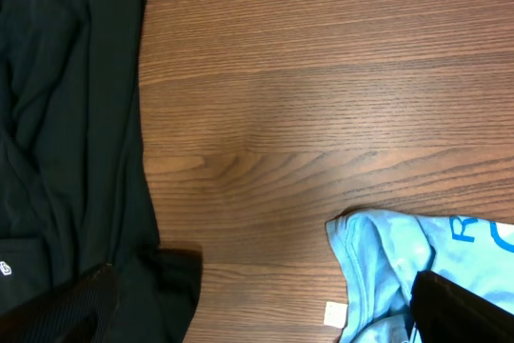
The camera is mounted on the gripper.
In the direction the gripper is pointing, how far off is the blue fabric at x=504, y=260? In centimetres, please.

About 17.1 centimetres, forward only.

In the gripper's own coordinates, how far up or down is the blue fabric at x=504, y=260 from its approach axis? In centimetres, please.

Move the gripper 14.6 centimetres down.

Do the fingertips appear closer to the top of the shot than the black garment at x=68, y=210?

No.

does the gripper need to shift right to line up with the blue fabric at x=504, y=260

Yes.

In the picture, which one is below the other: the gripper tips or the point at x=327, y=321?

The point at x=327, y=321 appears below the gripper tips in the picture.

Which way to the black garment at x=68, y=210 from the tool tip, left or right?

Pretty sure it's left.

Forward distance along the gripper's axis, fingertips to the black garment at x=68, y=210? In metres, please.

About 0.226 metres, forward only.

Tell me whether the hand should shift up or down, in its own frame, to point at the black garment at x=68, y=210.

Go down.

